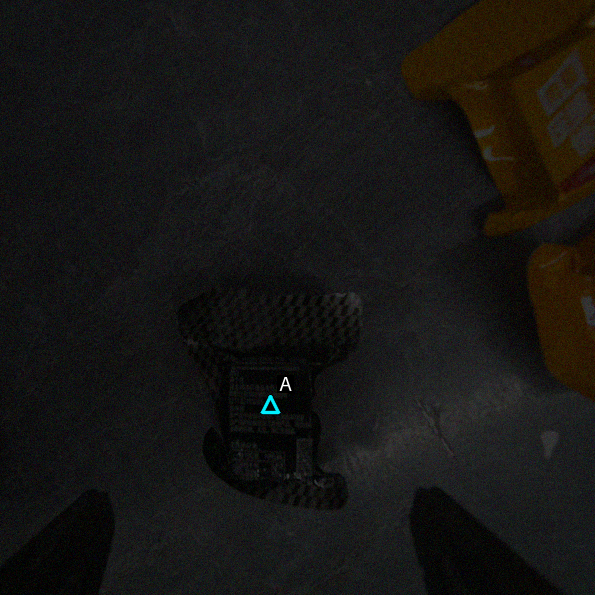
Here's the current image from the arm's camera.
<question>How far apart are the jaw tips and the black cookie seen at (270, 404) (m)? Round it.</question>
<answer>Close to 0.04m.</answer>
